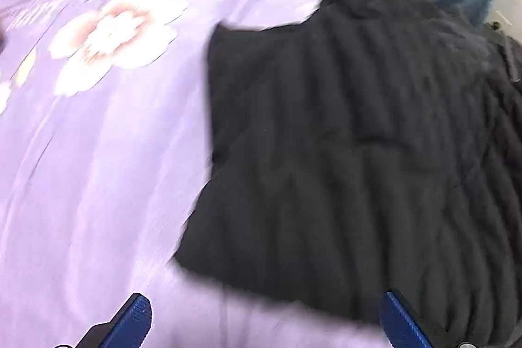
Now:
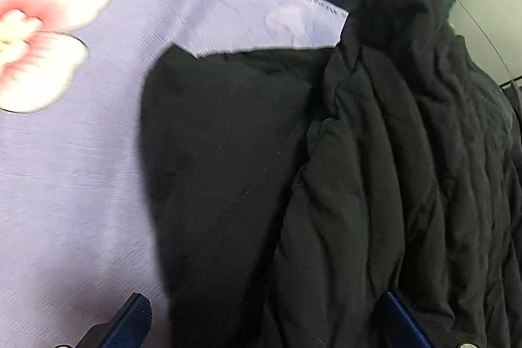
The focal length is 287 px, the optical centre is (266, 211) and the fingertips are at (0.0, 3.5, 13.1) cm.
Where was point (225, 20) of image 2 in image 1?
[263, 13]
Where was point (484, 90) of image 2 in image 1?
[454, 31]
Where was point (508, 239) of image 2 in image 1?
[484, 138]
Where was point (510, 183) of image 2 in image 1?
[482, 96]
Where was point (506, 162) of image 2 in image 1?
[477, 80]
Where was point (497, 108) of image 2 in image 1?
[467, 43]
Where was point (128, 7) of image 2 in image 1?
[200, 9]
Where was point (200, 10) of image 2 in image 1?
[246, 8]
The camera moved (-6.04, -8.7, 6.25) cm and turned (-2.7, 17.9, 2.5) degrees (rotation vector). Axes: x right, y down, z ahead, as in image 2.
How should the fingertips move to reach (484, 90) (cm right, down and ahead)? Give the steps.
Same point in image 1: (454, 31)
Lens distortion: noticeable, but triangulation still works here
With the camera's turn undone = (454, 31) rotated by (2.7, -17.9, -2.5) degrees = (341, 32)
Shift in x = 341 - 484 = -143 px
Pixels from centre = 341 - 266 = 75 px
Depth = (focal length * move right - pixels from centre * move ahead) / shift = (287 * (-6.04) - 75 * 6.25) / (-143) = (-1733.48 - 468.75) / (-143) = -2202.23 / (-143) = 15.4 cm
Right of the camera ≈ 16.4 cm
Down from the camera ≈ -9.0 cm
From the fingertips = (right, down, depth) - fingertips = (16.4, -9.0, 15.4) - (0.0, 3.5, 13.1) = (16.4, -12.5, 2.3) cm
Between the fingers? no
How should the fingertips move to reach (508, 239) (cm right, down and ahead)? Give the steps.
Same point in image 1: (484, 138)
Lens distortion: too large to triangulate
Depth ≈ 13.8 cm
Right of the camera ≈ 15.9 cm
Down from the camera ≈ 1.9 cm
From the fingertips = (right, down, depth) - fingertips = (15.9, 1.9, 13.8) - (0.0, 3.5, 13.1) = (15.9, -1.6, 0.7) cm
Between the fingers? no
